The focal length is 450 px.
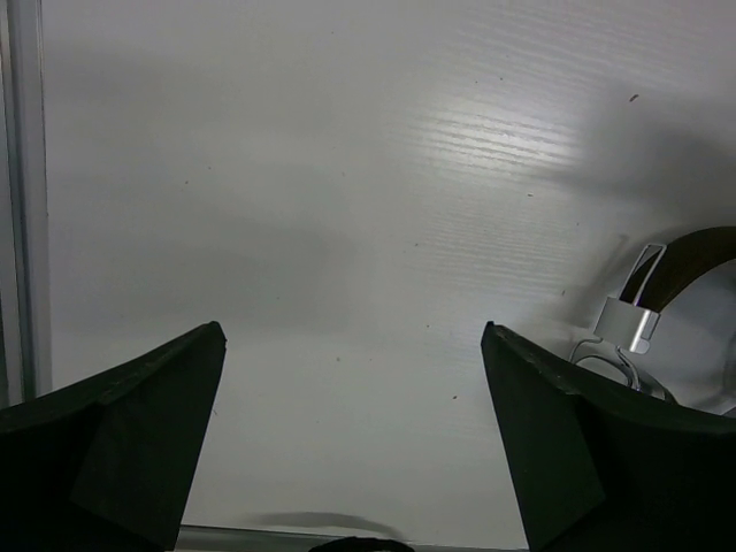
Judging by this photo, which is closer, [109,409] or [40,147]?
[109,409]

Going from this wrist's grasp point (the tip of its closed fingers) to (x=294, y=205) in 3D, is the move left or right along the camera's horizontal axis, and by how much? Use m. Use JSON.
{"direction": "left", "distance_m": 0.037}

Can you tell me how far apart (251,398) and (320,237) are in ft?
0.378

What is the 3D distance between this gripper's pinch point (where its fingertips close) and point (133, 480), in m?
0.075

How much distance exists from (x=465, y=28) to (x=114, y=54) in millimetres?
178

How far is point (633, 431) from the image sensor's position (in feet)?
0.210

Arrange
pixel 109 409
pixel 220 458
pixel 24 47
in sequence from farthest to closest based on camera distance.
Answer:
pixel 220 458, pixel 24 47, pixel 109 409

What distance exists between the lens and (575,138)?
0.833ft

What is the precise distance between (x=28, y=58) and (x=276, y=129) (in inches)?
4.91

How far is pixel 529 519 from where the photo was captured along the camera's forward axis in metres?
0.107

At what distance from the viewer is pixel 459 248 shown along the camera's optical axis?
269 mm

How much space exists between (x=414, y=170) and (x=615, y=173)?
0.392ft

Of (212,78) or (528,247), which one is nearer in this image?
(212,78)

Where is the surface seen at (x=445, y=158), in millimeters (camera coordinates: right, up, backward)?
(41, 66, -251)

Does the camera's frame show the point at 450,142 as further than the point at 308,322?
No

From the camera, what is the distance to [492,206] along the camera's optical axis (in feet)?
0.860

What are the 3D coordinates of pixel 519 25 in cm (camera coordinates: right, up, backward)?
(7.7, 13.1, -23.3)

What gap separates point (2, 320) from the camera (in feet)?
0.851

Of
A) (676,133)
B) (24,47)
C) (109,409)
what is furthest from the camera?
(676,133)

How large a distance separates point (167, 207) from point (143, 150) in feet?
0.105

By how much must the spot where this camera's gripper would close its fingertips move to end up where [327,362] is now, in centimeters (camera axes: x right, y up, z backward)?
(-2.2, -3.6, -13.6)

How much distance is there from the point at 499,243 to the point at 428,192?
0.054m

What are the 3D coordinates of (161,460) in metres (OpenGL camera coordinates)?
(-0.050, -0.043, -0.105)

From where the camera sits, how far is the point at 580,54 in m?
0.240

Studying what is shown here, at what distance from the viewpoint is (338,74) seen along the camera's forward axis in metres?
0.233

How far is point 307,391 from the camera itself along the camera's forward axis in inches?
11.42

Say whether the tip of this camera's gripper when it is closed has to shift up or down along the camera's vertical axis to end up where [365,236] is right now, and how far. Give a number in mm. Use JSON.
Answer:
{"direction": "up", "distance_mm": 42}
